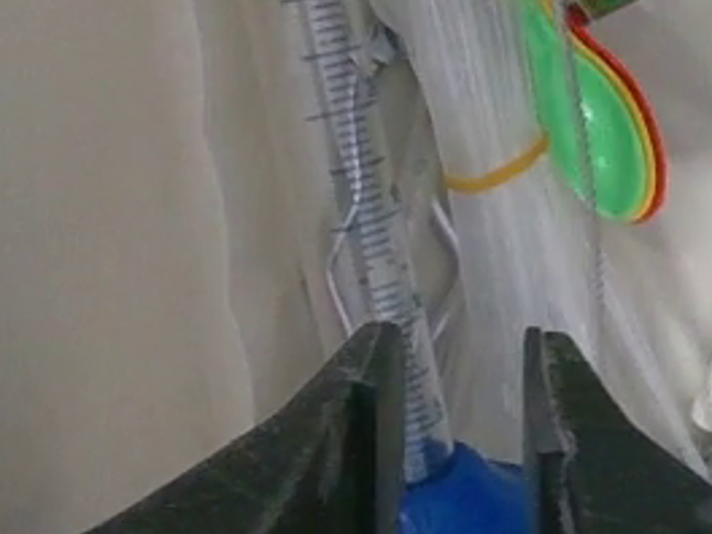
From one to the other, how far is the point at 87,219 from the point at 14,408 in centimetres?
3.2

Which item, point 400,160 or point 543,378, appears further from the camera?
point 400,160

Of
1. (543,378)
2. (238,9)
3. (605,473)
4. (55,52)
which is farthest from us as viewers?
(238,9)

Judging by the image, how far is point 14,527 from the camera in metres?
0.133

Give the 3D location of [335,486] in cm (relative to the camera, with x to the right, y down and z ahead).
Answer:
(-0.2, 2.1, 11.5)

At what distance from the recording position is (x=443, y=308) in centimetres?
22.7

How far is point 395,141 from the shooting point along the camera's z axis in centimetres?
21.0

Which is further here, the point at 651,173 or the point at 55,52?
the point at 651,173

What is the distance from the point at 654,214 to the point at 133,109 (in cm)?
11.7

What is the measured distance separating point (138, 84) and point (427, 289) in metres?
0.073

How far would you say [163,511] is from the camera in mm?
92

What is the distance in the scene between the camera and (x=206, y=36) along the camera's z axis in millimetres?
203

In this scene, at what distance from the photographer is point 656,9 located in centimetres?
23.1

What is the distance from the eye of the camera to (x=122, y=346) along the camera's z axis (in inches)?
6.52

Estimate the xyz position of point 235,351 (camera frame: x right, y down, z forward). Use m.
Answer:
(-0.021, 0.015, 0.217)

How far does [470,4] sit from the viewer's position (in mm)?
204

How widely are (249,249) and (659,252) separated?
0.288 feet

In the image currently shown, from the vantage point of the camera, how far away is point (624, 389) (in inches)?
9.74

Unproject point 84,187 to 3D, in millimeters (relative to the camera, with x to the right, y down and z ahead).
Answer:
(-35, -11, 157)

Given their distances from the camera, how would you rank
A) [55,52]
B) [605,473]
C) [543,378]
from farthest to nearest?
[55,52]
[543,378]
[605,473]

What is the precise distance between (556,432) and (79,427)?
0.229 feet

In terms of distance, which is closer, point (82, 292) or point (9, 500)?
point (9, 500)
